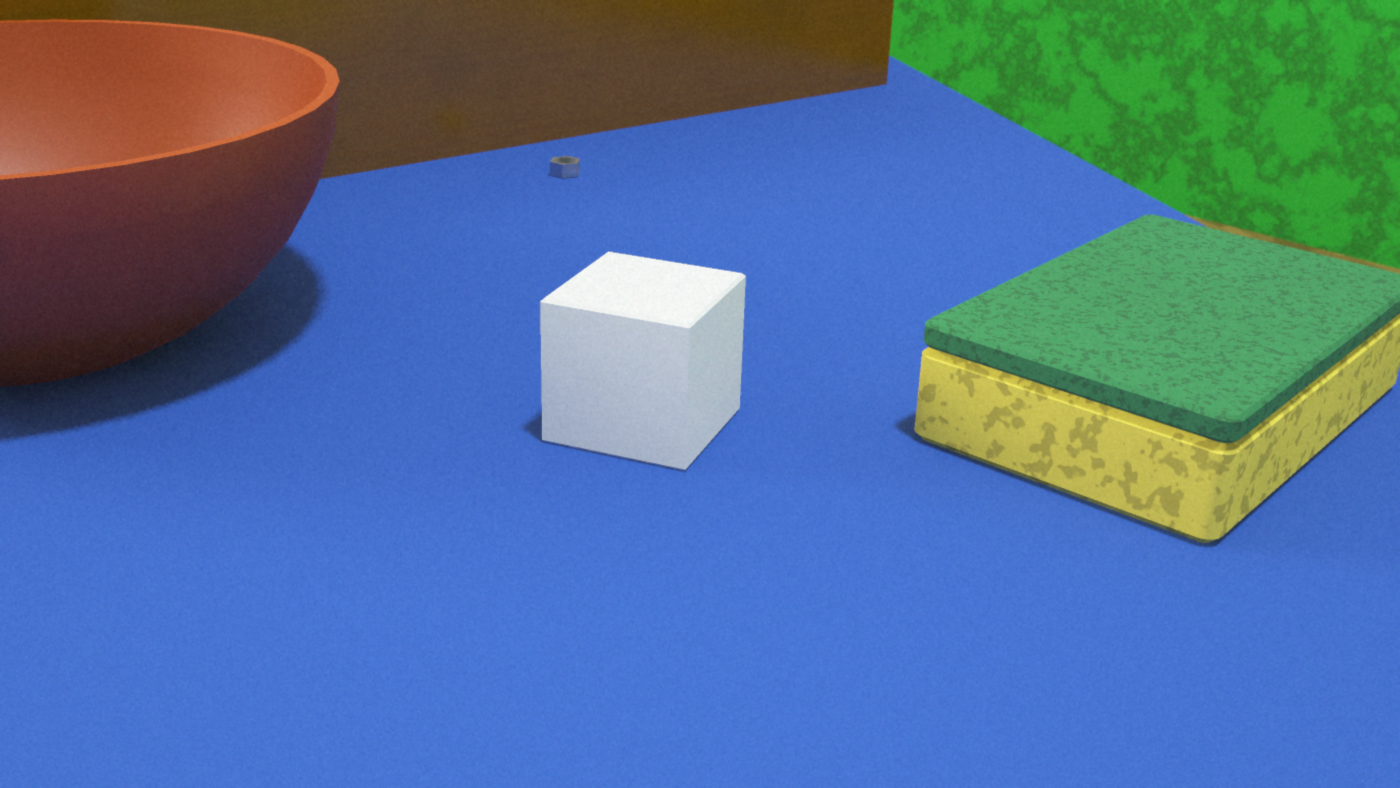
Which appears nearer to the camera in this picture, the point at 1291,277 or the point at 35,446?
the point at 35,446

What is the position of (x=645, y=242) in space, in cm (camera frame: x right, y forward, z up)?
(-1.7, 46.2, 4.6)

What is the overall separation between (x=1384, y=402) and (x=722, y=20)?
0.313 meters

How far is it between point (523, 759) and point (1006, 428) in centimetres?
13.8

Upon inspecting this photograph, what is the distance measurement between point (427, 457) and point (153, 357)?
0.296 ft

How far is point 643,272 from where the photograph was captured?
0.339 meters

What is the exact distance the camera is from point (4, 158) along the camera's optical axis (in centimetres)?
42.8

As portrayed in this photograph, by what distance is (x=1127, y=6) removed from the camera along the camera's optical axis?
356.8 cm

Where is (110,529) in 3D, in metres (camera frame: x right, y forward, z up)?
(-0.115, 0.296, -0.027)

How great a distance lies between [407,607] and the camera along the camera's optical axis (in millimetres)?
275

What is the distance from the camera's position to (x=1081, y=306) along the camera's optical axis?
13.49 inches

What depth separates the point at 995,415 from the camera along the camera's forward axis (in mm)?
326

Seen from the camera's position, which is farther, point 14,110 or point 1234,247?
point 14,110

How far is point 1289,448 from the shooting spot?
1.055ft

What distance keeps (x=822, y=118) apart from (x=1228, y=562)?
0.345 metres

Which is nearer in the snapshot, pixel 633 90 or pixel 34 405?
pixel 34 405

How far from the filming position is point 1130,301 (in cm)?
34.6
